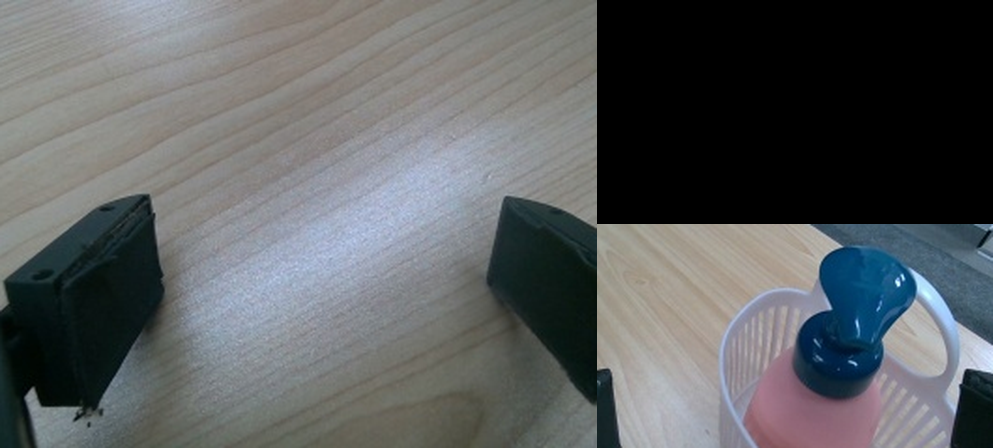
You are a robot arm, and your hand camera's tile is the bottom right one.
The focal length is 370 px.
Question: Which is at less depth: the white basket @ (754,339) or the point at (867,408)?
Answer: the point at (867,408)

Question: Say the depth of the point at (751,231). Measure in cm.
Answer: Its depth is about 41.7 cm.

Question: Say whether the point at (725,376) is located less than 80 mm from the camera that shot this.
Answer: No.

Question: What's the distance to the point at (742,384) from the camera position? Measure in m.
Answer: Looks like 0.245 m.

